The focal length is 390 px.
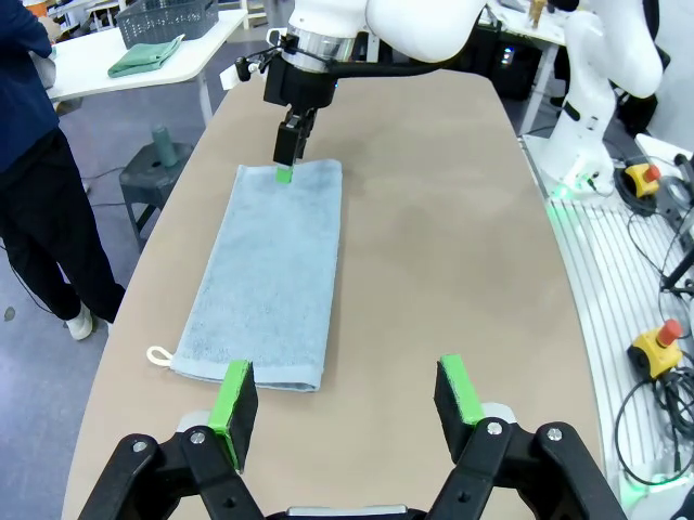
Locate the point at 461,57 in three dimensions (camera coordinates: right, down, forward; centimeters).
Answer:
(57.8, -104.3, 170.9)

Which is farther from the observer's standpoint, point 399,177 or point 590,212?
point 590,212

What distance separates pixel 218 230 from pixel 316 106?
0.21 metres

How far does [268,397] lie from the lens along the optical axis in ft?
1.30

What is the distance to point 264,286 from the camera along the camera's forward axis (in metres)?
0.47

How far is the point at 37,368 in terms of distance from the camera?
1.25 metres

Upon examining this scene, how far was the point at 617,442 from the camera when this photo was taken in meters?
0.48

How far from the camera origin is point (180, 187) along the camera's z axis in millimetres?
583

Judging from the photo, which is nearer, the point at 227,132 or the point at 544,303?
the point at 544,303

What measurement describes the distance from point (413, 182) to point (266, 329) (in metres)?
0.33

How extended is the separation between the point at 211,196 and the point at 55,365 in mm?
1304

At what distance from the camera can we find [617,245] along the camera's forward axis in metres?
0.73

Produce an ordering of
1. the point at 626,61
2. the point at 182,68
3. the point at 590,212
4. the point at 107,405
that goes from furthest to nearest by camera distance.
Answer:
the point at 182,68
the point at 590,212
the point at 626,61
the point at 107,405

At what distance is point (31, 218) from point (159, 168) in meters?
0.62

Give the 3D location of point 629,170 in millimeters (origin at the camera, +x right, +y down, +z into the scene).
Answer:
(741, -253, 816)

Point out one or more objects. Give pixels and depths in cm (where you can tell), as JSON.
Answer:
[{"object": "dark grey mesh basket", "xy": [166, 18]}, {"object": "side table", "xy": [85, 66], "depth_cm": 95.2}, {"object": "green towel", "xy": [145, 57], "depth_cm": 84.2}]

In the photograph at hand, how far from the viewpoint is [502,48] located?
2174 millimetres

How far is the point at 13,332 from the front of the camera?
1.33m
